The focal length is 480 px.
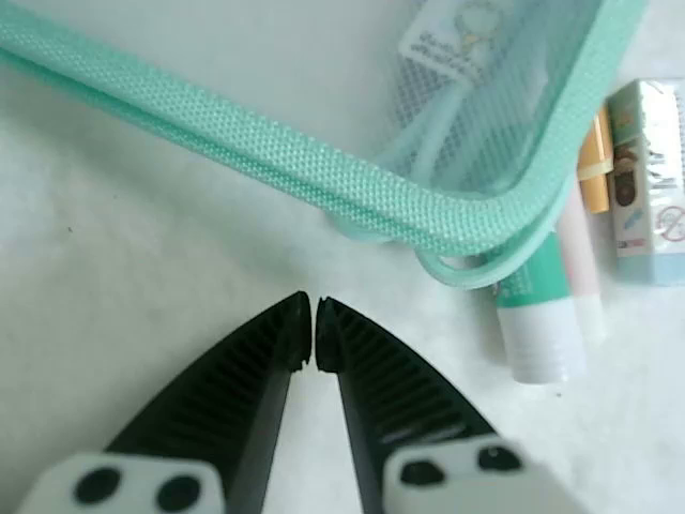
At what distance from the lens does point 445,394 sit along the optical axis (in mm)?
96

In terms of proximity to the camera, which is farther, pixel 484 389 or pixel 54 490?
pixel 484 389

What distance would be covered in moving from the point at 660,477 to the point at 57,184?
19.5 cm

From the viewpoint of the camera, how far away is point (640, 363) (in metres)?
0.146

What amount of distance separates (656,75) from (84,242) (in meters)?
0.184

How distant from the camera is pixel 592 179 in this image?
14.9 centimetres

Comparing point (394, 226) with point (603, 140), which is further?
point (603, 140)

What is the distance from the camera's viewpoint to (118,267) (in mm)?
137

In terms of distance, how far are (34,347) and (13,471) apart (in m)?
0.033

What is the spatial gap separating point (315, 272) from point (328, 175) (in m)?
0.047

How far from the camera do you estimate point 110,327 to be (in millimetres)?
135

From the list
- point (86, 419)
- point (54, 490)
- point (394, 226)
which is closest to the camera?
point (54, 490)

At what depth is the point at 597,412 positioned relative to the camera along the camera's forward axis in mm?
143

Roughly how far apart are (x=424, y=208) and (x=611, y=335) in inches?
3.37

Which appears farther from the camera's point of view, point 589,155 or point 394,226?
point 589,155

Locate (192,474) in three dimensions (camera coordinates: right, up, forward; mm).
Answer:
(-24, -32, 72)

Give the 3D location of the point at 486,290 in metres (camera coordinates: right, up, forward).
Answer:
(0.040, -0.010, 0.145)

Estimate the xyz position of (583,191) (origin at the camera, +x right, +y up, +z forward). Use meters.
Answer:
(0.071, 0.021, 0.150)

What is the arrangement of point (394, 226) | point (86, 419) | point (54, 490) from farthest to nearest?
point (86, 419) > point (394, 226) > point (54, 490)

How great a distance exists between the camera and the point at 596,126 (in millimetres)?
147

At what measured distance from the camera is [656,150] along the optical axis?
0.478 ft

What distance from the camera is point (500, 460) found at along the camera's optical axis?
7.6 cm

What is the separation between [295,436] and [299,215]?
0.063 m
